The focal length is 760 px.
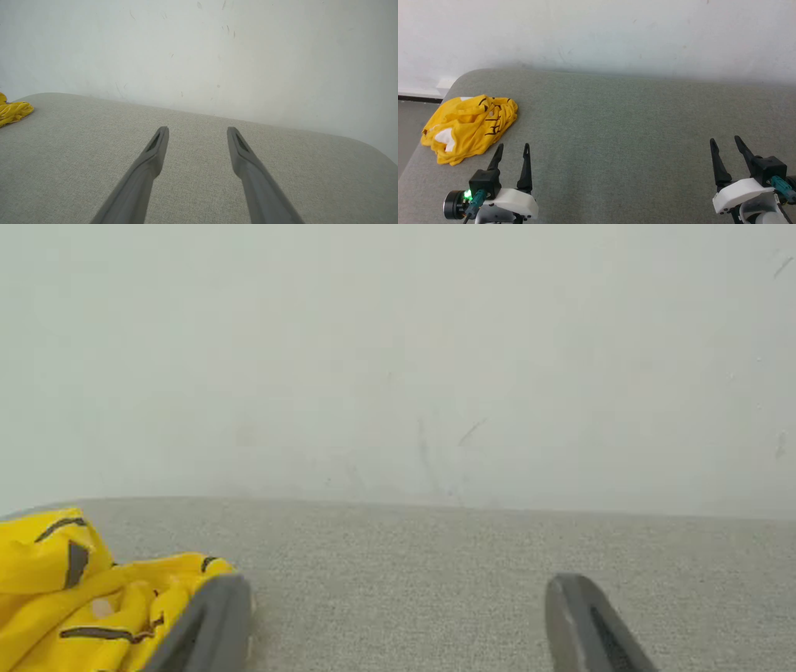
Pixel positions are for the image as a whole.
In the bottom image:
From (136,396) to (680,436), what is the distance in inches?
16.56

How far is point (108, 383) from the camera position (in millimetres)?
615

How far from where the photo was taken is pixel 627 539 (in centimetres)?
42.6

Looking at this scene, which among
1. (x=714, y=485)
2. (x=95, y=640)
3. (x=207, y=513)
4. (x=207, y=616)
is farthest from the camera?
(x=714, y=485)

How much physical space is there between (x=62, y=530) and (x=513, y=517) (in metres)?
0.253

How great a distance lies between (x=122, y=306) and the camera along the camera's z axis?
58.3 cm

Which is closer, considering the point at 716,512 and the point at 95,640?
the point at 95,640

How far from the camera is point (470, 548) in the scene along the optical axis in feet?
1.379

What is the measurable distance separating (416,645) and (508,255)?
29.6cm

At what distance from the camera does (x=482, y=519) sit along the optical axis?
0.453 m

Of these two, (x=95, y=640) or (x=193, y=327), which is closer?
(x=95, y=640)

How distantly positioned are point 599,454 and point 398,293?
195 mm

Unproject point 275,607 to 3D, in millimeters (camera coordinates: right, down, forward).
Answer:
(-59, 77, 368)

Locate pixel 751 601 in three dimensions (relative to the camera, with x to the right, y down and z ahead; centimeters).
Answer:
(17.0, 7.4, 35.9)

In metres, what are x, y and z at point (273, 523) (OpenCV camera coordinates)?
(-0.075, 0.046, 0.461)

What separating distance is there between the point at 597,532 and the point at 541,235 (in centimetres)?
20.7

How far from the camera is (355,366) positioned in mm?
579

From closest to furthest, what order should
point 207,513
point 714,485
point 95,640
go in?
point 95,640, point 207,513, point 714,485

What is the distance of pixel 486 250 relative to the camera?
1.723 feet

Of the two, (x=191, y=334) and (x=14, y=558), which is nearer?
(x=14, y=558)

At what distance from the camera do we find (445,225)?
20.57 inches

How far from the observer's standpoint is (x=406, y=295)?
548mm

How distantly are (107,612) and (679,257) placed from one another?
1.347 feet
